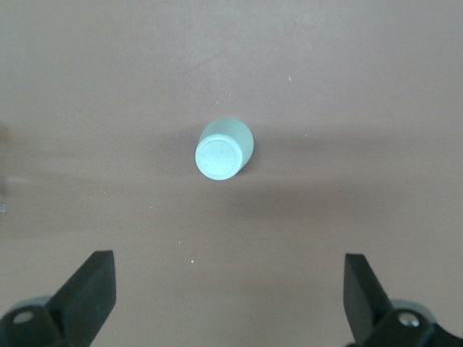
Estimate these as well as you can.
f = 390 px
[request] So is the light blue cup at column 226, row 144 left of the fingers, or right of them?
[reply] left
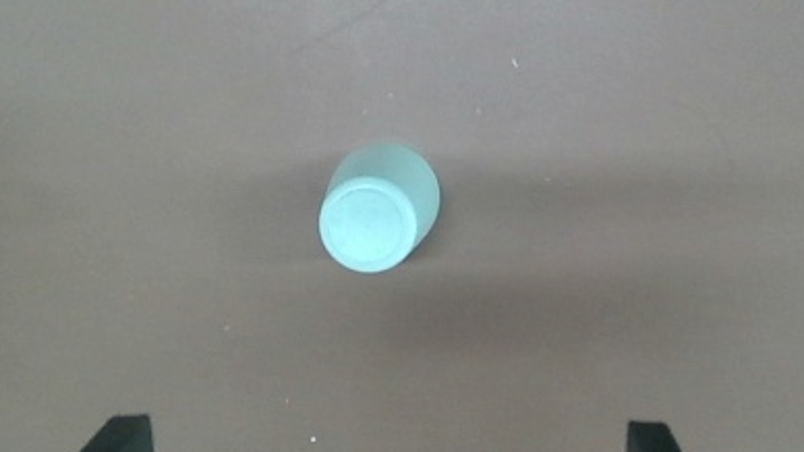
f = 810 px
[request] So is the light blue cup at column 384, row 195 left of the fingers, or right of them?
[reply] left
